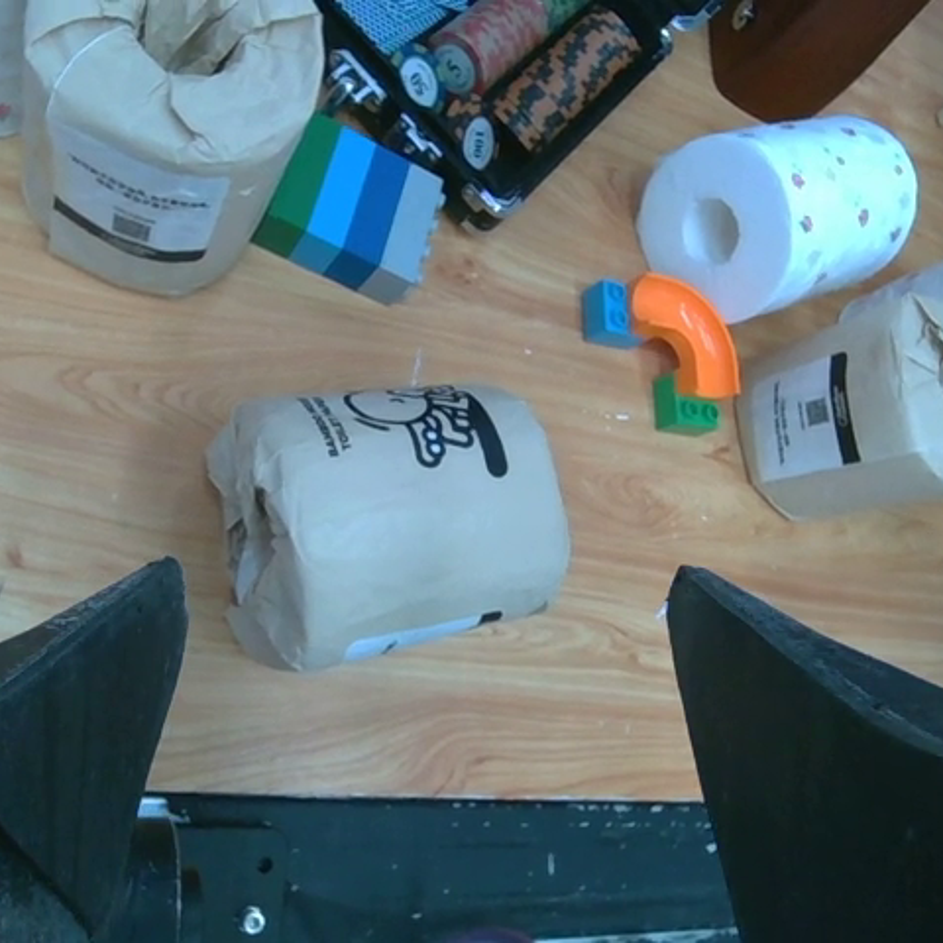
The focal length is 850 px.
Operator: Suppose the camera were aimed squarely at the tan-wrapped paper towel roll at (166,112). Which way, right or left, should it pan to center the tan roll at (873,407)?
Robot: right
Operator: If the image is turned a quarter turn clockwise, does the tan-wrapped paper towel roll at (166,112) end up higher or lower than the white roll at (780,201)?
Robot: higher
Operator: If you crop this photo from the top edge downward, is the white roll at (780,201) the last of the two to be cut away, compared with the tan roll at (873,407)?
Robot: no
Operator: The tan roll at (873,407) would fall on which page of a book spread, right or left, if the image is printed as-is?
Robot: right
